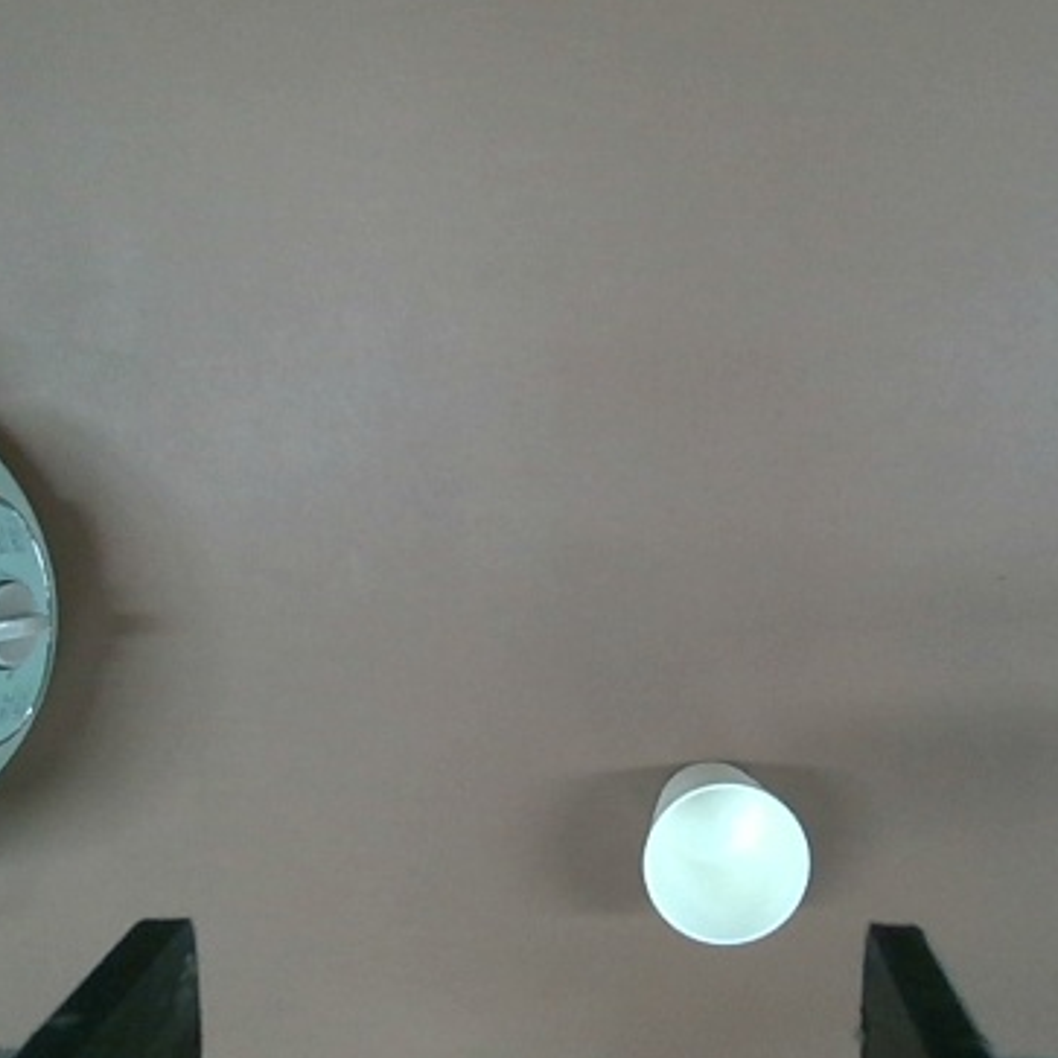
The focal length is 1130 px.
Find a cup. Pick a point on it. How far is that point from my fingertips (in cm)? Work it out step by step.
Where the fingertips would meet: at (530, 985), depth: about 16.4 cm
Cup: at (724, 849), depth: about 51.9 cm
Ahead = object depth - fingertip depth = 51.9 - 16.4 = 35.5 cm
Right of the fingertips: about 6.7 cm
Down from the fingertips: about 7.2 cm
Distance = sqrt(ahead^2 + right^2 + down^2) = sqrt(35.5^2 + 6.7^2 + 7.2^2) = 36.8 cm
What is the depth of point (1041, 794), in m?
0.60
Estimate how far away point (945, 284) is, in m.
0.59
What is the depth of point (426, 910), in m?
0.61
